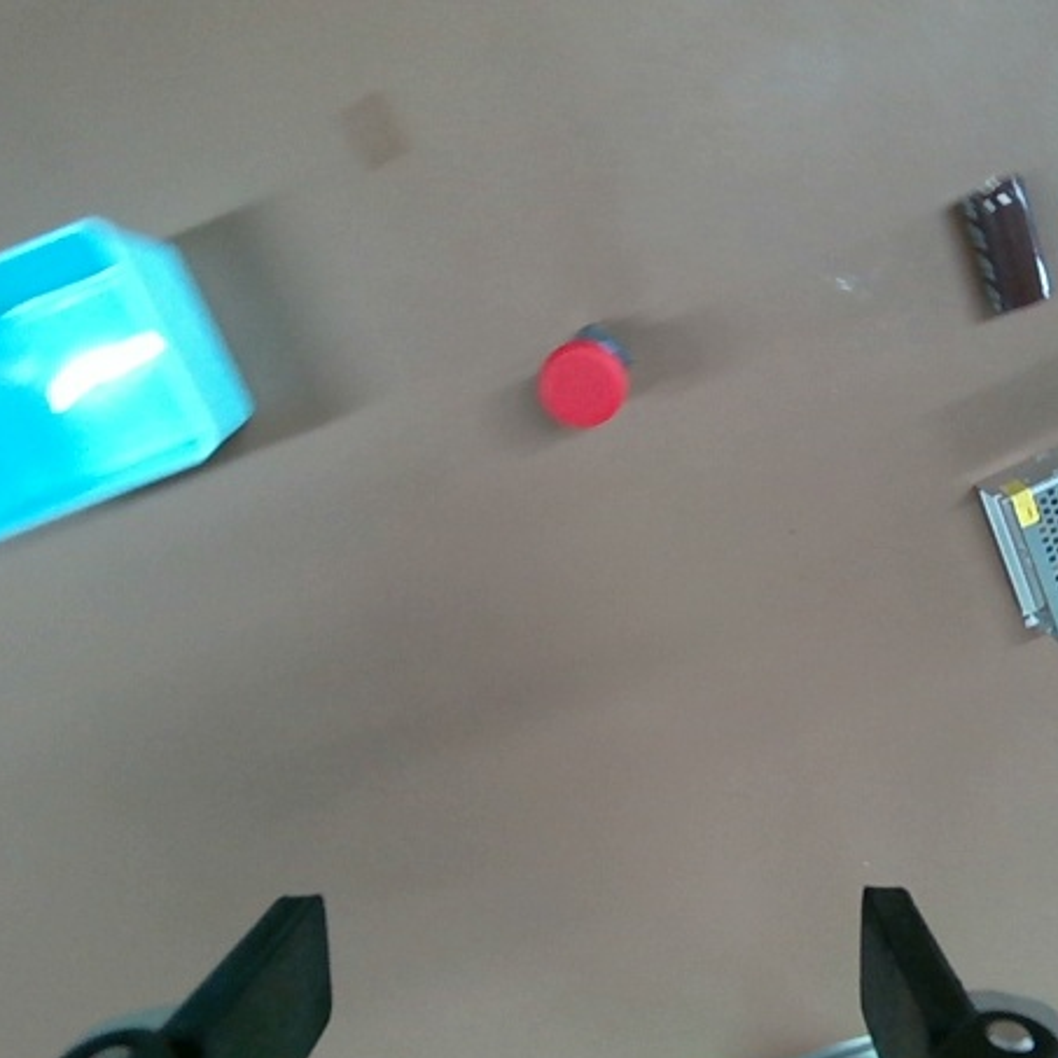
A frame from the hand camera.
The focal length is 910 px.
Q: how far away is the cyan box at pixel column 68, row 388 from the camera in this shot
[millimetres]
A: Roughly 469 millimetres
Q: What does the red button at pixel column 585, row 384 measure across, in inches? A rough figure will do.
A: Roughly 2 inches
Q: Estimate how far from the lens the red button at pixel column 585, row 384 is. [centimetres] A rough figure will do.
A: Roughly 41 centimetres
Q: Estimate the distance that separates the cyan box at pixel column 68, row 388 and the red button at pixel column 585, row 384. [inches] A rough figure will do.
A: Roughly 11 inches
